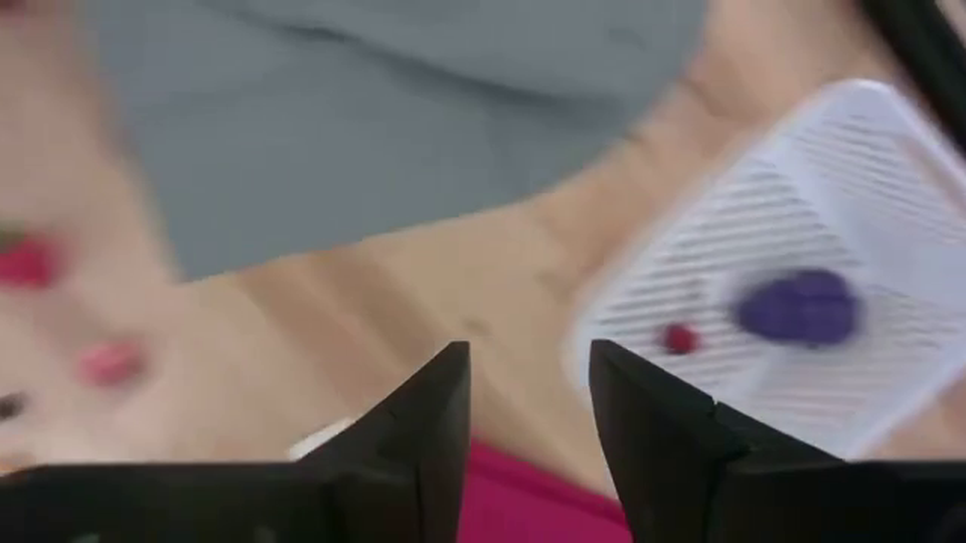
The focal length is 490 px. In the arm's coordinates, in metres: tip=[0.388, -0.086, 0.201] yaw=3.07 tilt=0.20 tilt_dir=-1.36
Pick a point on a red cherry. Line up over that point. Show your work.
Red cherry: pixel (682, 340)
Spot straight below the gripper: (519, 248)
Gap right in the picture ≈ 0.106 m
Gap up in the picture ≈ -0.058 m
Picture right, in the arm's axes = (cos(yaw), sin(yaw)) = (cos(3.07), sin(3.07)) = (-0.997, 0.072)
Picture up, in the arm's axes = (-sin(yaw), cos(yaw)) = (-0.072, -0.997)
Move = gap right × picture right + gap up × picture up = 0.106 × (-0.997, 0.072) + (-0.058) × (-0.072, -0.997) = (-0.102, 0.065) m
Target = tip + move = (0.388, -0.086) + (-0.102, 0.065) = (0.286, -0.021) m
Distance to move = √((-0.102)² + 0.065²) = 0.121 m
Lined up to begin with (within 0.02 m)? 0.121 ≥ 0.02, so no
